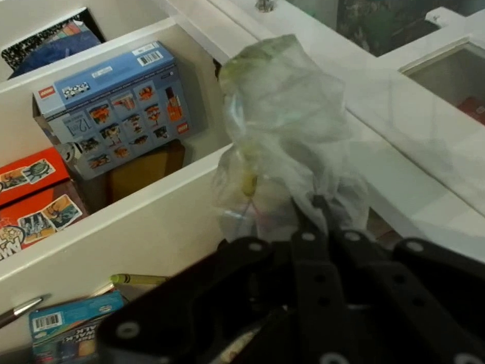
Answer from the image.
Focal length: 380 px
Operator: If you measured straight from the yellow-green crayon near (121, 278) to the blue LEGO box near (114, 113) with a ruler, what would you get? (Unit: mm)
Robot: 241 millimetres
Operator: the blue LEGO box near (114, 113) how wide
(Unit: mm)
Robot: Close to 196 millimetres.
